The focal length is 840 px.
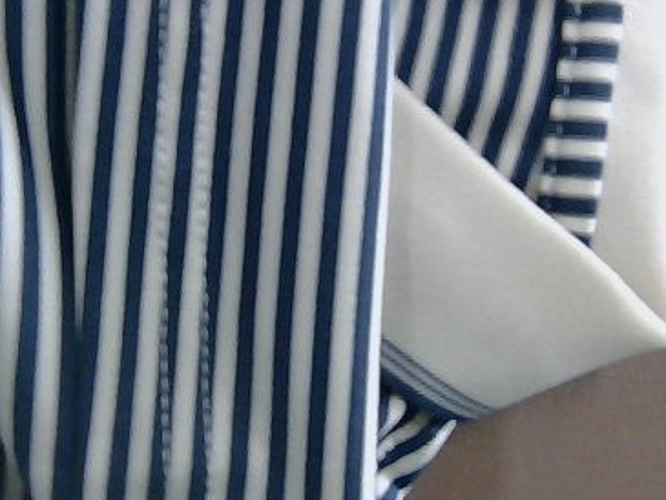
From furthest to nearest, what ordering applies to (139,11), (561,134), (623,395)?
(623,395)
(561,134)
(139,11)

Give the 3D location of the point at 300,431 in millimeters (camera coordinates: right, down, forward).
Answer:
(-5, 29, 132)

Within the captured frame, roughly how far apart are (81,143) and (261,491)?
0.201ft

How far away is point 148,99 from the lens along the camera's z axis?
0.13 metres

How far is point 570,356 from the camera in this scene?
0.15m

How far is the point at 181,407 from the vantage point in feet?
0.43

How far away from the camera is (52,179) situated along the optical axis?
0.13 m

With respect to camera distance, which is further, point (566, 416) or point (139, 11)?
point (566, 416)

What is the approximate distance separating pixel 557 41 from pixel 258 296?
0.227 feet

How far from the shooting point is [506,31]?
0.15m

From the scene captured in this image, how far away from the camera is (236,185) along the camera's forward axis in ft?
0.43

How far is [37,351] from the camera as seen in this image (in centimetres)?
12.6

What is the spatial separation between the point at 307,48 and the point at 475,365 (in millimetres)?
62

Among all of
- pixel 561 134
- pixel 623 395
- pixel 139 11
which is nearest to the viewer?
pixel 139 11

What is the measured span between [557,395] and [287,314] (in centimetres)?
6.5

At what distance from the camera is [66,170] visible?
132 millimetres

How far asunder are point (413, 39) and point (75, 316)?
0.07 meters

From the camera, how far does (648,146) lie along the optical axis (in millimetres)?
155

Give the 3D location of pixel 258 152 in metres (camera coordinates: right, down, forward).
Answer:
(-0.012, -0.015, 0.131)

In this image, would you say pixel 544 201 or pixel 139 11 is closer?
pixel 139 11

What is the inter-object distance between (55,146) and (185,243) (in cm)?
2.5

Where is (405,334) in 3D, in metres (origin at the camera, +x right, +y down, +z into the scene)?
(0.013, 0.015, 0.146)
